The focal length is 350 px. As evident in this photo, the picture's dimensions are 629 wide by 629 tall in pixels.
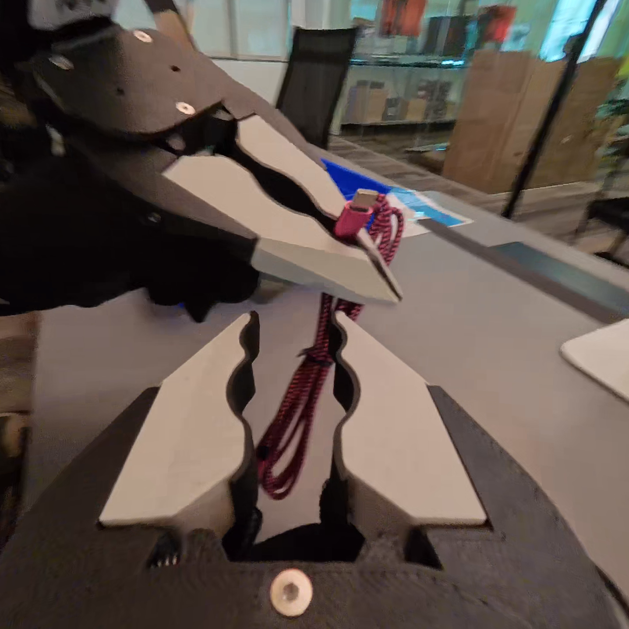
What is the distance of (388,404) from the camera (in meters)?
0.09

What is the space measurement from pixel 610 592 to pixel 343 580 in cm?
25.2

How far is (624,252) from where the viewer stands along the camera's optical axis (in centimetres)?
248.0

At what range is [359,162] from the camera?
400.7 cm

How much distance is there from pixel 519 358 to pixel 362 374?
0.34m

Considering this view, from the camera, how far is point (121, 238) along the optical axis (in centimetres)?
16.6

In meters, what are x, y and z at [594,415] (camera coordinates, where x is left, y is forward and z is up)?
(-0.241, 0.311, -0.090)

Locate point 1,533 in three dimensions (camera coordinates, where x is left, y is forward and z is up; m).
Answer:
(0.218, 0.219, -0.153)

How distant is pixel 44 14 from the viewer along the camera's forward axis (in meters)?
0.12

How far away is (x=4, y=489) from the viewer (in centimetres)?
23.9

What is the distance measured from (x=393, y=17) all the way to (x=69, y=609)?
5985mm

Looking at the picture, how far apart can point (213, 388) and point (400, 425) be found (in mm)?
48

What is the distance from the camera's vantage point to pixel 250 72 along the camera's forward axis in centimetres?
460.5

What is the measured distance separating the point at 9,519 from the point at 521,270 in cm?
63.5

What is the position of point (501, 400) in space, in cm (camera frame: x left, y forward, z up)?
(-16.5, 31.7, -7.9)

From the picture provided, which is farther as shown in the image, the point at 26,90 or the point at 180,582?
the point at 26,90

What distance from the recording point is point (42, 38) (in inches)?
5.14

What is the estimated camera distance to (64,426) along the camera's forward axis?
253 millimetres

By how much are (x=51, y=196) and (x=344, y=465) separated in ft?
0.58
